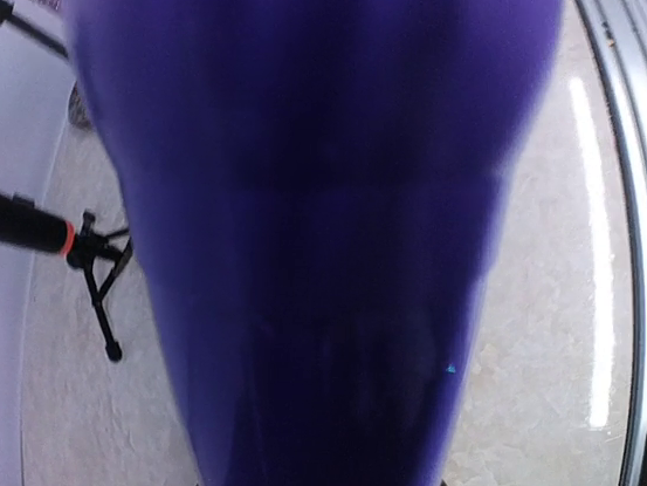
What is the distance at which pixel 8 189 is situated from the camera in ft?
1.598

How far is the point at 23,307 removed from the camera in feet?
1.658

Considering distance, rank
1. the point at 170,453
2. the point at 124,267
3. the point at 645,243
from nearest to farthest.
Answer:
1. the point at 645,243
2. the point at 170,453
3. the point at 124,267

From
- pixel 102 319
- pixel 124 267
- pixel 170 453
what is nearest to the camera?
pixel 170 453

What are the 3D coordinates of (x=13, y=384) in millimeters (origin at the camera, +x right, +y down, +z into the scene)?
(-464, 211, 472)

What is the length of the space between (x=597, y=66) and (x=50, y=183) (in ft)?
2.289

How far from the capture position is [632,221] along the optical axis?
0.247 metres

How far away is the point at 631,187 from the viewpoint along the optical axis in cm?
25.2

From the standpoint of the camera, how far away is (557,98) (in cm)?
28.8

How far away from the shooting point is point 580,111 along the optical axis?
0.278 metres

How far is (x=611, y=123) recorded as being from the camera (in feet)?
0.877

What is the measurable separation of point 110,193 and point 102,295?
14.5 centimetres

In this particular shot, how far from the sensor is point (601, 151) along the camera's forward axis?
266mm

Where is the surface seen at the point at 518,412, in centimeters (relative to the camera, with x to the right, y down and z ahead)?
(13.7, 11.8, 25.1)

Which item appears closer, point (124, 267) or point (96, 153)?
point (124, 267)

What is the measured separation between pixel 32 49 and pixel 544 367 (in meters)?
0.785

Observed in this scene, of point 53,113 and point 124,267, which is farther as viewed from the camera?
point 53,113

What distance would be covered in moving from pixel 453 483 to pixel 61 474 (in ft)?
1.555

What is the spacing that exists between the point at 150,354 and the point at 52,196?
12.72 inches

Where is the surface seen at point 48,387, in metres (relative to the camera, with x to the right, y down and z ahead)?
(-0.361, 0.189, 0.438)

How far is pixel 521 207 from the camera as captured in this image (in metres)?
0.283

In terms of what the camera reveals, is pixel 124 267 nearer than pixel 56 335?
Yes

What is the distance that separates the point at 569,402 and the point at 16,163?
72.4 cm
